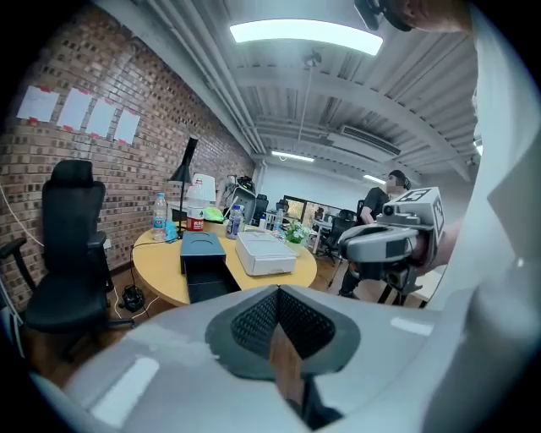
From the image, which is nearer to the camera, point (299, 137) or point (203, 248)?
point (203, 248)

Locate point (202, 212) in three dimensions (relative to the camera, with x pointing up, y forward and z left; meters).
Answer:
(0.027, 0.598, 0.356)

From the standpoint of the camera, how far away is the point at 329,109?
1733 millimetres

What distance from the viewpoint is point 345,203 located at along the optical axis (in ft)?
13.371

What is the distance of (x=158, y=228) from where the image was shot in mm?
466

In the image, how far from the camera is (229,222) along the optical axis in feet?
2.415

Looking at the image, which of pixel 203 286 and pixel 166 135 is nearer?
pixel 203 286

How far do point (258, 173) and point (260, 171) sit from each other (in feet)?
0.448

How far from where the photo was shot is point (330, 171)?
3.707 meters

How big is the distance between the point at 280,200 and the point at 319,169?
1663 mm

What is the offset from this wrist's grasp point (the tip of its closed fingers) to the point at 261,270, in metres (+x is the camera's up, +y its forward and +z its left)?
(-0.130, 0.316, 0.047)

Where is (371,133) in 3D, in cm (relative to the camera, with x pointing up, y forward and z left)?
(169.6, 188.8, -196.8)

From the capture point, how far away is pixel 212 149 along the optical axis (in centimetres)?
206.7

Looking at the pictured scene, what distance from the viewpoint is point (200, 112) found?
1.451 m

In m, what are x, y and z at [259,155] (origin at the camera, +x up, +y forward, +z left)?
(2.009, 3.819, 0.414)

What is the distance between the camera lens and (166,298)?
0.236 meters

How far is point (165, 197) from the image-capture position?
1.386 meters

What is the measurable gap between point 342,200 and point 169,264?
470.8cm

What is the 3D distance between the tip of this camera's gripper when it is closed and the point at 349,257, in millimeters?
83

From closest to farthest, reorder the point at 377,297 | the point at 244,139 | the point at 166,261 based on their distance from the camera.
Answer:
the point at 166,261 → the point at 377,297 → the point at 244,139

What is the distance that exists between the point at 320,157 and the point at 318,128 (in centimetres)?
159.0

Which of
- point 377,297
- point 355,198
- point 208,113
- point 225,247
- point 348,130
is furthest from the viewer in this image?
point 355,198

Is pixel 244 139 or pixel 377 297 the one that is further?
pixel 244 139

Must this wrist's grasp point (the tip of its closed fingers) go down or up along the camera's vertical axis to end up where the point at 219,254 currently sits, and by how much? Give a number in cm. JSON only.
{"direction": "down", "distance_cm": 6.9}

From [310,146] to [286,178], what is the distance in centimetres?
138.0

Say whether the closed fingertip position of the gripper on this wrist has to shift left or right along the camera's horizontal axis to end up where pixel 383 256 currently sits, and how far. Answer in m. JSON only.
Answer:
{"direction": "right", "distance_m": 0.118}

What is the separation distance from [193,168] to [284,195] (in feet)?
10.118
